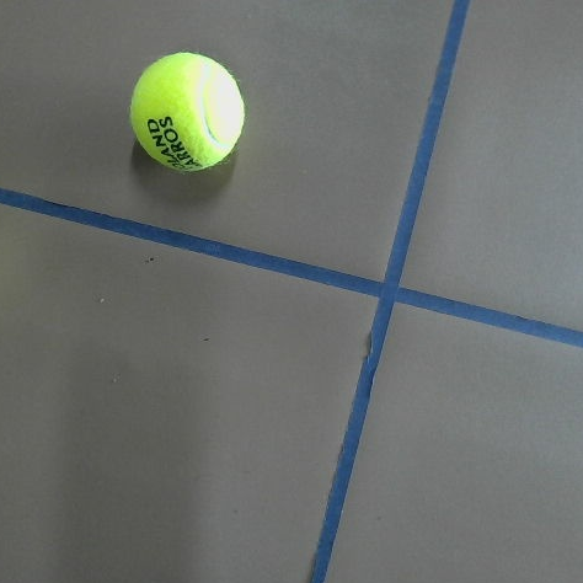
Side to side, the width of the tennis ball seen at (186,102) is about 66 millimetres.
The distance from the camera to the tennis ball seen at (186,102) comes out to 315 millimetres.
